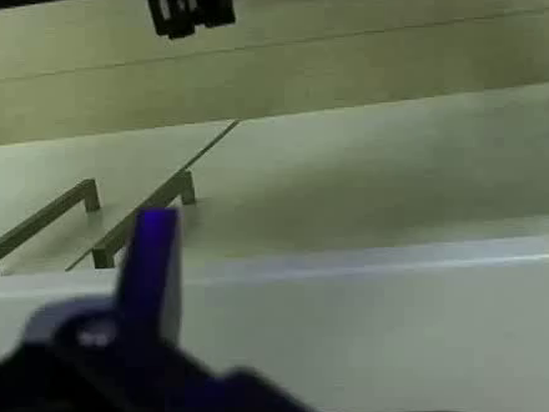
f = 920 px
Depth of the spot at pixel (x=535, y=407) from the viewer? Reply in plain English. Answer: The depth of the spot at pixel (x=535, y=407) is 578 millimetres.
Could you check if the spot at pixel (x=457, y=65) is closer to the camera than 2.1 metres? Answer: yes
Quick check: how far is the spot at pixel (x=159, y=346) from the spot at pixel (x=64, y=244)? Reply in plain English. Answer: Measured point to point, the spot at pixel (x=159, y=346) and the spot at pixel (x=64, y=244) are 616 millimetres apart.
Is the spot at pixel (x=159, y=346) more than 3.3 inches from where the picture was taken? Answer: yes
